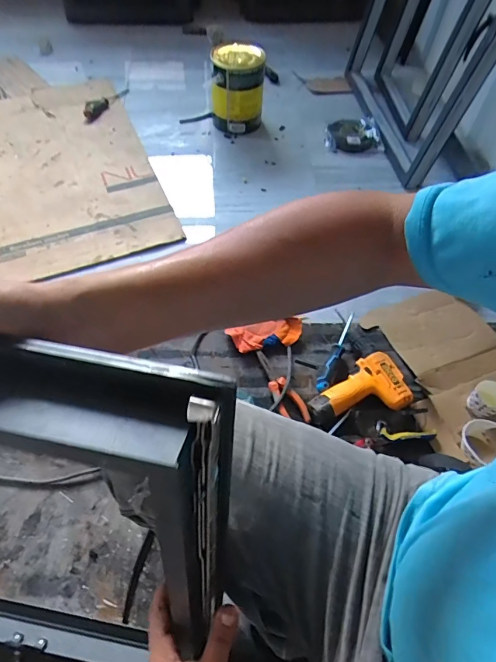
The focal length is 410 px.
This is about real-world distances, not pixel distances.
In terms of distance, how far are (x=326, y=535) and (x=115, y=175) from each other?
44.58 inches

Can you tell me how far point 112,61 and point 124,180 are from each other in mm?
710

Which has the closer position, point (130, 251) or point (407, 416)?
point (407, 416)

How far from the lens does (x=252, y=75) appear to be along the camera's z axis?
1.160 metres

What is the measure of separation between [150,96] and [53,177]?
2.142ft

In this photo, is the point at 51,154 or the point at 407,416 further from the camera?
the point at 51,154

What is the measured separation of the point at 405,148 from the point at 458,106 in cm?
22.3

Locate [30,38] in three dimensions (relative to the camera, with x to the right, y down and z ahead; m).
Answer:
(-0.810, -1.091, 1.537)

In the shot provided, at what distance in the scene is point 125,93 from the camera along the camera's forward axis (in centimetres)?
145.2

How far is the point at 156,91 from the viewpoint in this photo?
161.2cm

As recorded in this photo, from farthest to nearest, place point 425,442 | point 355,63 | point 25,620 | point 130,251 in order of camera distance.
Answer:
point 355,63 → point 130,251 → point 425,442 → point 25,620

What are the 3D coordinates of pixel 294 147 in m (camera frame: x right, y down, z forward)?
(0.145, -0.573, 1.291)

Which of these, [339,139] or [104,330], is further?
[339,139]

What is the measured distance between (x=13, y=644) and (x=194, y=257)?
2.040ft

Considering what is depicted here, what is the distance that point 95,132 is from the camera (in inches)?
50.72

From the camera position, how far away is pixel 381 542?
15.02 inches

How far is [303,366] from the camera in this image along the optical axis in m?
0.872

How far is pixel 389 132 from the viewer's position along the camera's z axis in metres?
1.335

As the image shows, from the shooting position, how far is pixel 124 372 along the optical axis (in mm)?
240

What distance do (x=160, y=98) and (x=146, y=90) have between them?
7.3cm

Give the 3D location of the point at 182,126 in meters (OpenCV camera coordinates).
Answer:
(-0.212, -0.661, 1.333)

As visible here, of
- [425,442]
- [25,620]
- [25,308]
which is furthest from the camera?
[425,442]

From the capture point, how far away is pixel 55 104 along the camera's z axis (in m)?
1.363
